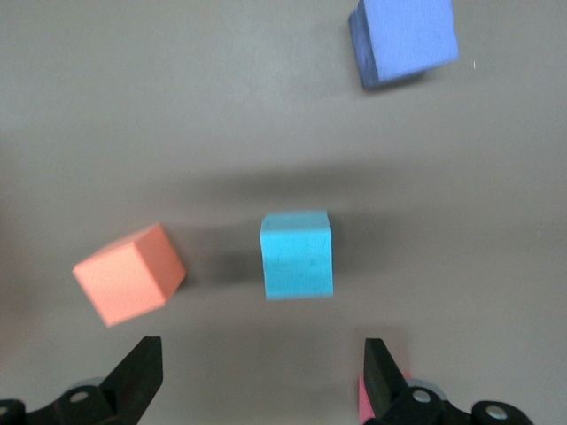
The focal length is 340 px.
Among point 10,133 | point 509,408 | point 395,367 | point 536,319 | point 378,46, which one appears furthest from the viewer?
point 536,319

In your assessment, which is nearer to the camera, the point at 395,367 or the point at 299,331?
the point at 395,367

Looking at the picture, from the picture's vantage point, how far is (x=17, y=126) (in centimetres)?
31.8

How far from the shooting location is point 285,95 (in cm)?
30.8

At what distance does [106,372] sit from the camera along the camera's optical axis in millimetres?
393

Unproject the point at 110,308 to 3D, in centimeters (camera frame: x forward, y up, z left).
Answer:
(29.9, -8.1, 15.4)

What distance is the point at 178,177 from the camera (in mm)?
330

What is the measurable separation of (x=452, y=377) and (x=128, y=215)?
1.300 feet

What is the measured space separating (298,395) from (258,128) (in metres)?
0.304

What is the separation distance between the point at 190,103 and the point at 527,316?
41.0cm

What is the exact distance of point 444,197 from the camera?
0.332 m

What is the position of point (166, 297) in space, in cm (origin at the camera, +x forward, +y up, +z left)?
(30.2, -7.2, 10.6)

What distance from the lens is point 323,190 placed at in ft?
1.089

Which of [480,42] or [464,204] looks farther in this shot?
[464,204]

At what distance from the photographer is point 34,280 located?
362mm

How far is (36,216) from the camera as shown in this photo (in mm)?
342

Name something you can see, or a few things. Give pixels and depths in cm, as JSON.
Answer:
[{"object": "orange cube", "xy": [131, 273], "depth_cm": 29.1}, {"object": "purple cube", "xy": [405, 38], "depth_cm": 24.0}]

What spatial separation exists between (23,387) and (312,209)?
0.398 metres
